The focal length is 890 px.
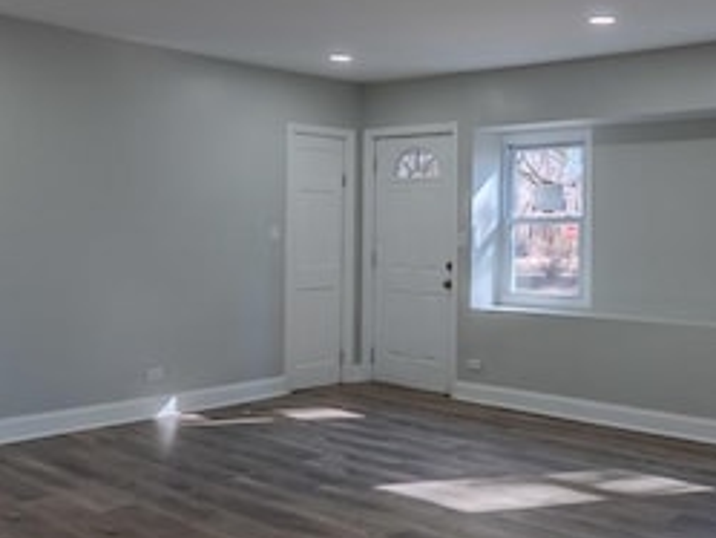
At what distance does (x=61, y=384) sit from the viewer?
6338mm

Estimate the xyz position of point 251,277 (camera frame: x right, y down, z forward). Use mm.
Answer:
(-763, 57, 7250)

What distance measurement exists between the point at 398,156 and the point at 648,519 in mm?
4330

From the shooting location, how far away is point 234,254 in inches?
281

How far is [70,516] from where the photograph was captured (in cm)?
461

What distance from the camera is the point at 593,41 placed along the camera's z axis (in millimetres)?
5587

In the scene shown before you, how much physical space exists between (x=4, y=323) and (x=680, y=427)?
14.2 feet

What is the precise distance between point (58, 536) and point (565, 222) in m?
4.01

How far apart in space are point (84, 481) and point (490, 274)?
10.9 feet

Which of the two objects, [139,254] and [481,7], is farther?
[139,254]

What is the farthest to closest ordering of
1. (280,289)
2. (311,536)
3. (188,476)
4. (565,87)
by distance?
1. (280,289)
2. (565,87)
3. (188,476)
4. (311,536)

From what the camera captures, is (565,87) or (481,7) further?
(565,87)

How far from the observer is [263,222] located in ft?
23.9

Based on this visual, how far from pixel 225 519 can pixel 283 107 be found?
12.4 feet

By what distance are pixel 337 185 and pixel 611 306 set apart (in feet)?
8.79

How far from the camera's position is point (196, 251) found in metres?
6.93

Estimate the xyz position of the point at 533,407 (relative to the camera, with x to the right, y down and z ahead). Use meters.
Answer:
(1.33, 1.04, 6.61)

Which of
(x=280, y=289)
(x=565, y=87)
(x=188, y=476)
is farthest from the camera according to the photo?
(x=280, y=289)

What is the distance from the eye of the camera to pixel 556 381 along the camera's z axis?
21.2ft

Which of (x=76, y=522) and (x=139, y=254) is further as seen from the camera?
(x=139, y=254)

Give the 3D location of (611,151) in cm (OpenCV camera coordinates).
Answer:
(186, -87, 629)

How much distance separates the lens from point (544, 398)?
257 inches

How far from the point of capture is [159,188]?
6.71 metres
